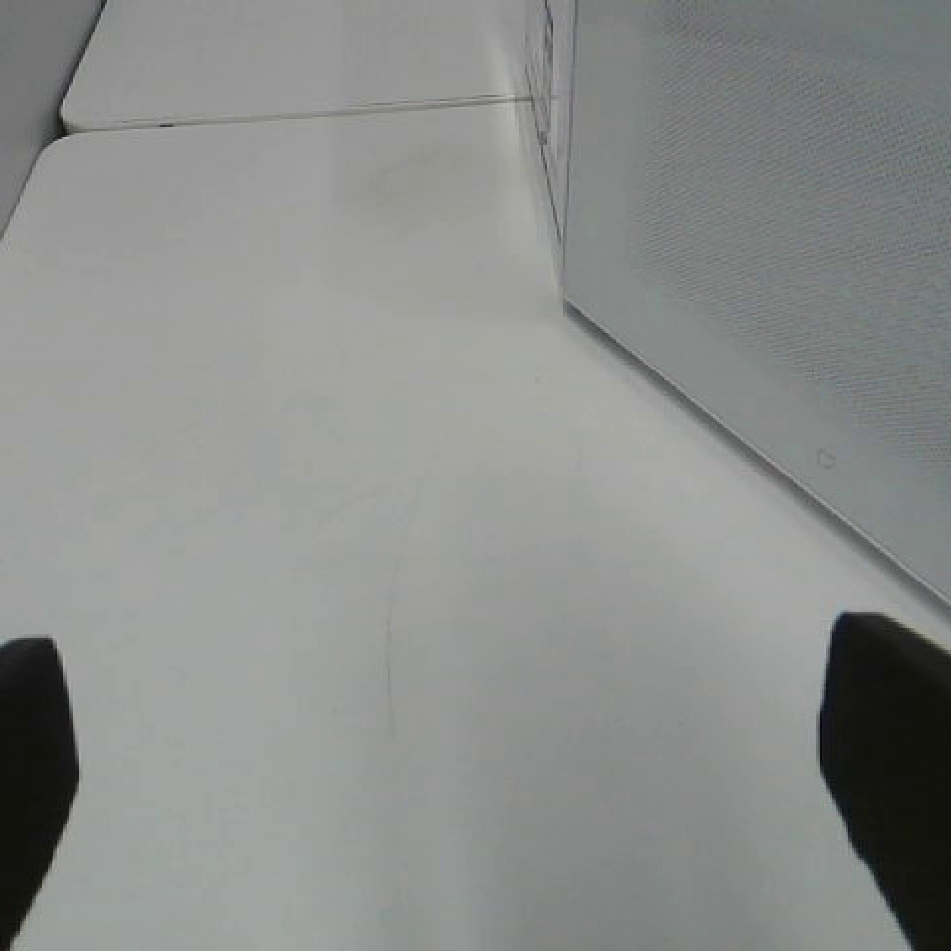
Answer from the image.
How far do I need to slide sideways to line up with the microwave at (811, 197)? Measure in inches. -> right 5.4
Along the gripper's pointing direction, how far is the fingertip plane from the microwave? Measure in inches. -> 9.9
